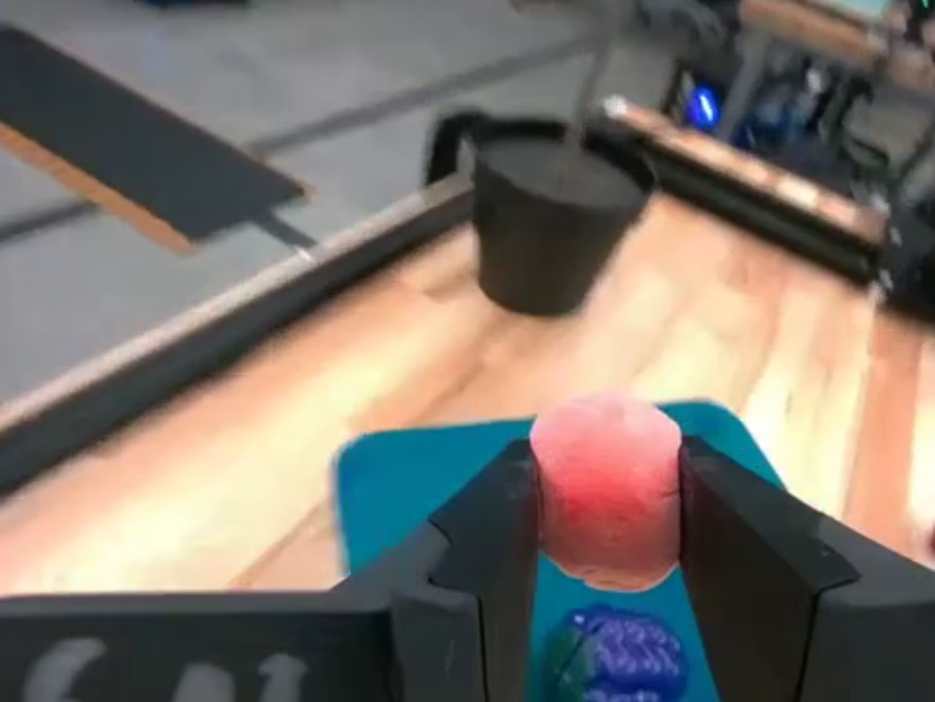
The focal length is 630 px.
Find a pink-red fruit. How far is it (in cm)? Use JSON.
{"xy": [604, 486], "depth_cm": 9.7}
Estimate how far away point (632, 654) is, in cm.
22.6
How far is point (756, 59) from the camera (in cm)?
179.9
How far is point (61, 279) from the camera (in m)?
1.49
